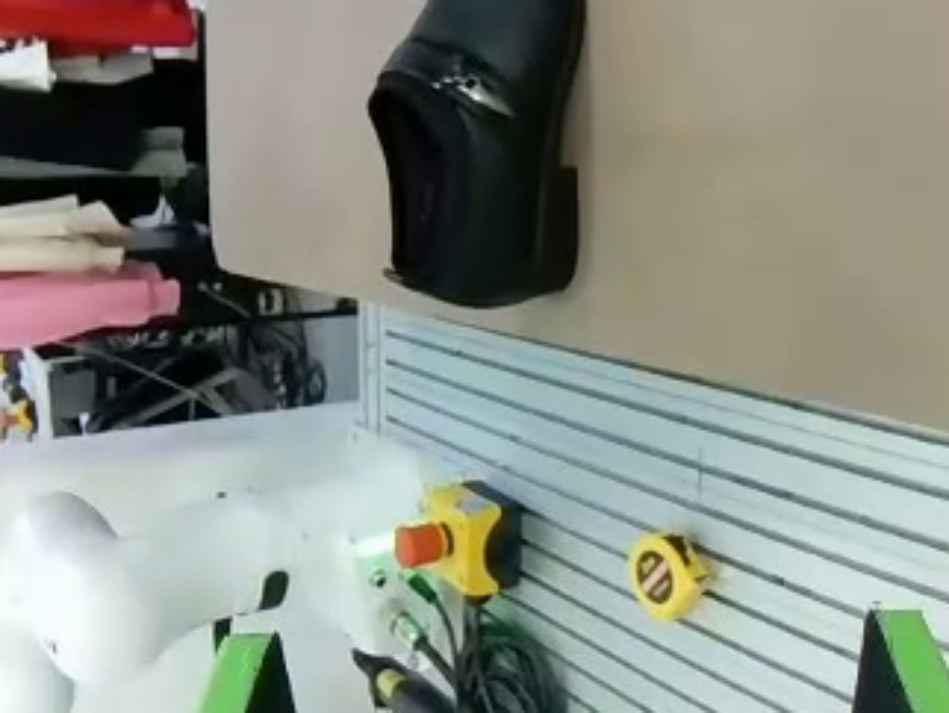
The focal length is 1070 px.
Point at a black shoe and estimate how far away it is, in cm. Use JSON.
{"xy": [470, 98], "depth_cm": 54.9}
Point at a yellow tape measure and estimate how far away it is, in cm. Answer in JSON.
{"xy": [670, 570], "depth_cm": 73.9}
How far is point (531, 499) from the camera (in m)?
0.912
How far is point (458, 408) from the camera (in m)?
1.001
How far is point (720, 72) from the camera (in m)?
0.500
